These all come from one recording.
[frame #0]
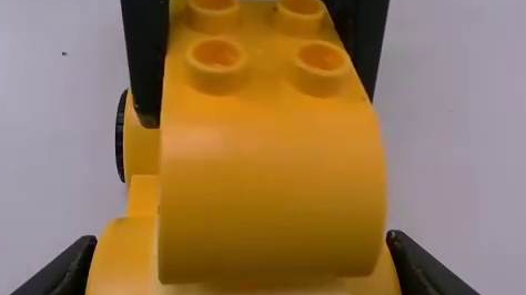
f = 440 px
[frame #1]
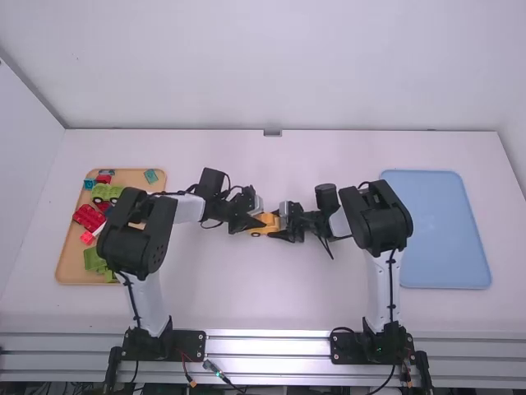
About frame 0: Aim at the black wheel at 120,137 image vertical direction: up
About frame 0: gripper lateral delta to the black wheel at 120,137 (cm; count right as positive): -3.1
